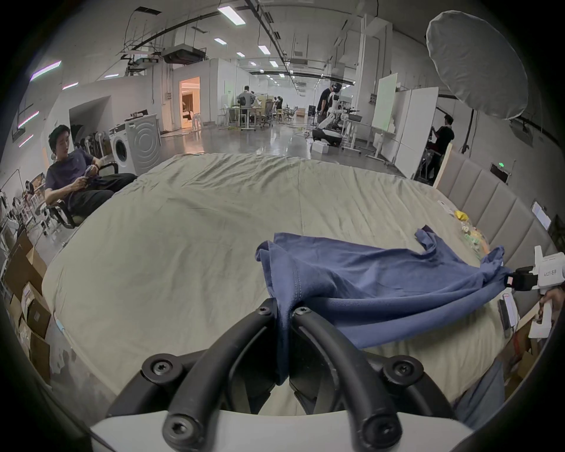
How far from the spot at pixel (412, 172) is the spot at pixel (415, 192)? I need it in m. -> 2.136 metres.
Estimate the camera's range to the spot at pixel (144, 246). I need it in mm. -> 338 millimetres.
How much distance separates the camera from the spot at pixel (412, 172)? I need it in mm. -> 2186 millimetres.
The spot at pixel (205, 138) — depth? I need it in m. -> 3.880 metres.
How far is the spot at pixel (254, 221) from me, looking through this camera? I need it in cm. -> 44.8 centimetres.
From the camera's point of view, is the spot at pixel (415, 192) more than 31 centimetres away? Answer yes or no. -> Yes.
